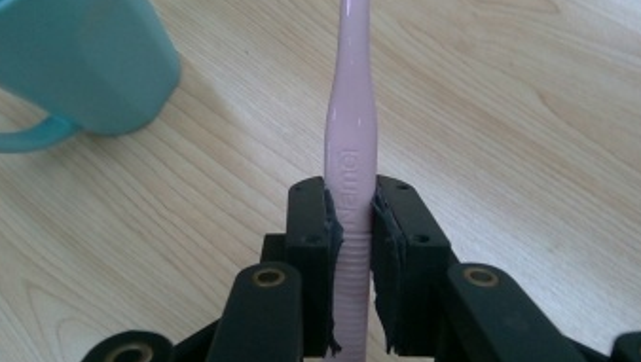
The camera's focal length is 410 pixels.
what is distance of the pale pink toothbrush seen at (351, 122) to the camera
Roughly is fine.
4 in
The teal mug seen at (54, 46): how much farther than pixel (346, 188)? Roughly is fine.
2 in
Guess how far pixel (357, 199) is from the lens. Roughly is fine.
4 in
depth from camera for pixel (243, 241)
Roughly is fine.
8 in
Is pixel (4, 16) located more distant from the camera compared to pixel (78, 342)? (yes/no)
no
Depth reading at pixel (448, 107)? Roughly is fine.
8 in
